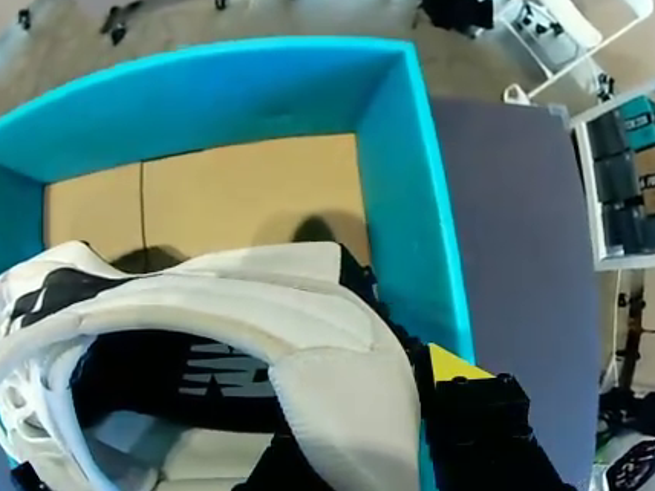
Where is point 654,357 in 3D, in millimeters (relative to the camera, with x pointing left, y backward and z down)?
(-1729, -1001, 688)

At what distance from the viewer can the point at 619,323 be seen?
1.24 m

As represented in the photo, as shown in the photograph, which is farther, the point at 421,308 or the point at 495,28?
the point at 495,28

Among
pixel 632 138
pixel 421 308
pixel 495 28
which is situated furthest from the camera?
pixel 495 28

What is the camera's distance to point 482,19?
3.734ft

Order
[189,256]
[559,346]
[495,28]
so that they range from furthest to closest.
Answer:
[495,28] > [559,346] > [189,256]

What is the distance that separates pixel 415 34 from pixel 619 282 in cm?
173.4

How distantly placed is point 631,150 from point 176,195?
1.58 metres

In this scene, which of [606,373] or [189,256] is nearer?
[189,256]

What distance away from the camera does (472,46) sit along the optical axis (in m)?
1.23

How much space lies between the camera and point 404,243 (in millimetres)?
211

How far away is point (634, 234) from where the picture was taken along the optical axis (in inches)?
35.71

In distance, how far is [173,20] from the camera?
3.396 feet

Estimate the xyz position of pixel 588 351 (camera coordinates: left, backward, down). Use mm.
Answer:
(-351, -323, 159)

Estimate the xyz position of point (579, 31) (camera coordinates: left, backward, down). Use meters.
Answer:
(-1.073, -0.877, -0.991)

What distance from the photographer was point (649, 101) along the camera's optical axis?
0.74 meters

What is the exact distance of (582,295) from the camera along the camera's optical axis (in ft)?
1.07

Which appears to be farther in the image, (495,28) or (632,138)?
(495,28)

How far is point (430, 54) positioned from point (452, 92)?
21.0 centimetres

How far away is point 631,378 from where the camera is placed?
3.702ft

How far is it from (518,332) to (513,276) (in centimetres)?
6.7

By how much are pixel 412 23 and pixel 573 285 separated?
1369 millimetres

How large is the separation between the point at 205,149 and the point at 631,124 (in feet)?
5.13
